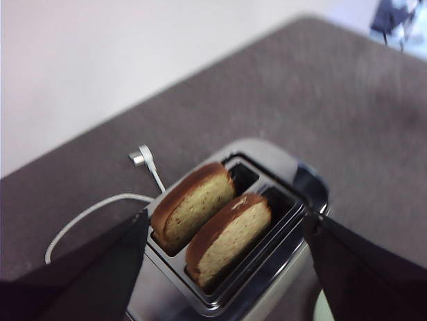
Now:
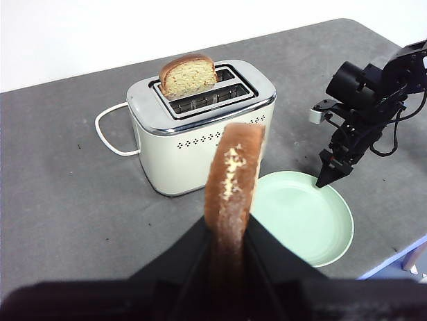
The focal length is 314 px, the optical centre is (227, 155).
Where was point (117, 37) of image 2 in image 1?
[41, 117]
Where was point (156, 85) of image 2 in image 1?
[148, 234]
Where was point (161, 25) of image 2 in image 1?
[99, 82]
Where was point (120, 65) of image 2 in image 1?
[54, 149]
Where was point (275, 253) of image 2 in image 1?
on the gripper
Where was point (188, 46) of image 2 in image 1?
[139, 96]
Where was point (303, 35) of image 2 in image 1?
[269, 47]
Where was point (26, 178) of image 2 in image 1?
out of view
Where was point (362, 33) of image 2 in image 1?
[331, 28]
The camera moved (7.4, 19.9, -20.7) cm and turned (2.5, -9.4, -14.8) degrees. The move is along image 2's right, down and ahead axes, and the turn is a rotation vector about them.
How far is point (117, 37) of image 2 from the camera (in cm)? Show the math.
In image 1: (41, 117)
Lens distortion: small
With the camera's turn undone = (41, 117) rotated by (-2.5, 9.4, 14.8) degrees = (118, 97)
Parallax in y = 97 − 37 = 60 px
Pixels from centre = 97 − 155 = -58 px
Depth = (focal length × move down − pixels from centre × move ahead) ÷ parallax = (314 × 19.9 − (-58) × (-20.7)) ÷ 60 = (6248.6 − 1200.6) ÷ 60 = 5048 ÷ 60 = 84.1 cm
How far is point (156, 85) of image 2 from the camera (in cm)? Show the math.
In image 1: (148, 234)
Lens distortion: small
With the camera's turn undone = (148, 234) rotated by (-2.5, 9.4, 14.8) degrees = (181, 230)
Parallax in y = 230 − 85 = 145 px
Pixels from centre = 230 − 155 = 75 px
Depth = (focal length × move down − pixels from centre × move ahead) ÷ parallax = (314 × 19.9 − 75 × (-20.7)) ÷ 145 = (6248.6 − (-1552.5)) ÷ 145 = 7801.1 ÷ 145 = 53.8 cm
